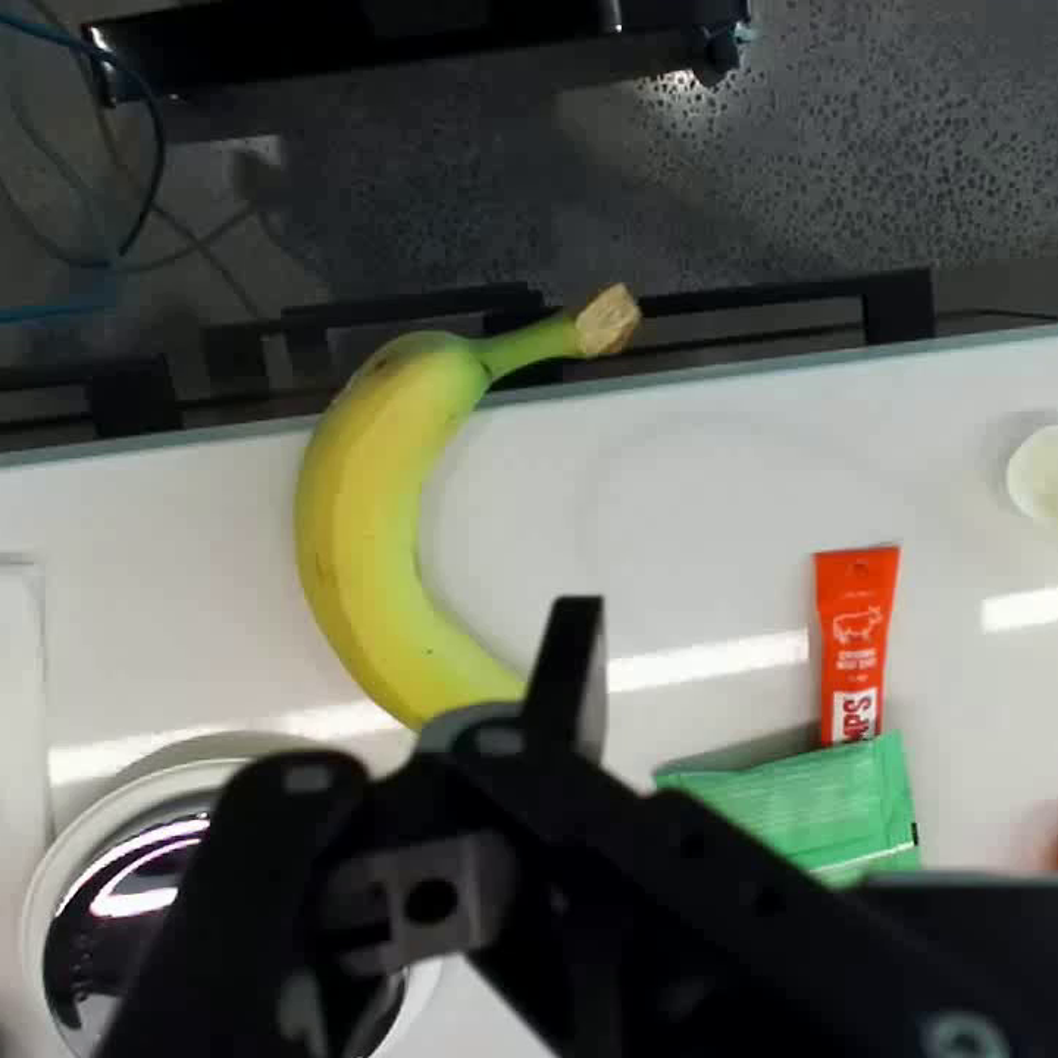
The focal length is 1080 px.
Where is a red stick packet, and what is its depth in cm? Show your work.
Position in the image: (854, 588)
Edge pixels: (855, 549), (859, 738)
Span in pixels = sqrt((859 - 855)^2 + (738 - 549)^2) = 189 px
True span: about 7.7 cm
Distance from the camera = focal length * true span / span in pixels = 1080 * 7.7 / 189 = 44.0 cm
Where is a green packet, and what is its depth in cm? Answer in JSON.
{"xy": [814, 807], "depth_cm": 42.7}
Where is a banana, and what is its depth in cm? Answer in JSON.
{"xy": [348, 545], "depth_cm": 36.4}
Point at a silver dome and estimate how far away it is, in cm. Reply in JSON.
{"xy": [130, 895], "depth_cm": 38.6}
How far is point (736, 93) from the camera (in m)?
1.201
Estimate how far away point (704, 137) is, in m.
1.207
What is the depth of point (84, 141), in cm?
110.3
